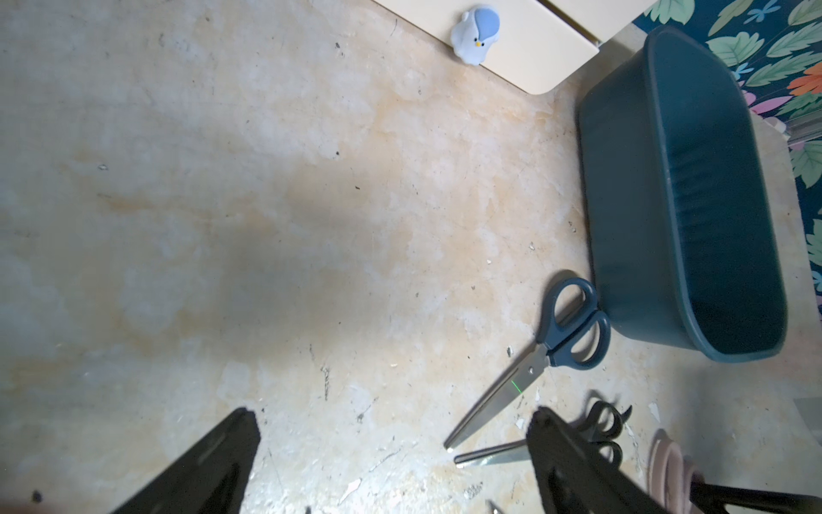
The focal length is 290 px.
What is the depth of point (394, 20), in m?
0.206
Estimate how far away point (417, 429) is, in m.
0.171
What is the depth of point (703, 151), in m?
0.289
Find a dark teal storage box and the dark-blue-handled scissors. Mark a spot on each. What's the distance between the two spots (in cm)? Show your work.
Dark teal storage box: at (695, 211), depth ≈ 29.0 cm
Dark-blue-handled scissors: at (558, 336), depth ≈ 21.3 cm
Gap in the image plane ≈ 20.7 cm
Depth gap = 29.0 - 21.3 = 7.7 cm
Straight-line distance = √(gap in the image plane² + depth gap²) = √(20.7² + 7.7²) = 22.1 cm
